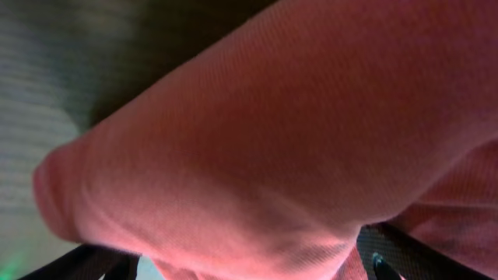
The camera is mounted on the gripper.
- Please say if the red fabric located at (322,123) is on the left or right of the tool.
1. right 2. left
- 1.
